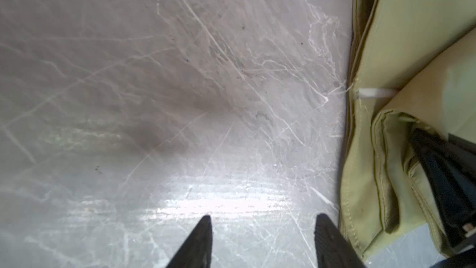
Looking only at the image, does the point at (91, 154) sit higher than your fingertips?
yes
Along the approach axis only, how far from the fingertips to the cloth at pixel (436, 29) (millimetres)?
~138 millimetres
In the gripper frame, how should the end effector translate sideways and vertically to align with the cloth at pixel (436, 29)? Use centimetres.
15.5 centimetres right, 6.0 centimetres up
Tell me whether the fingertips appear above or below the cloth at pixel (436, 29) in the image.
below
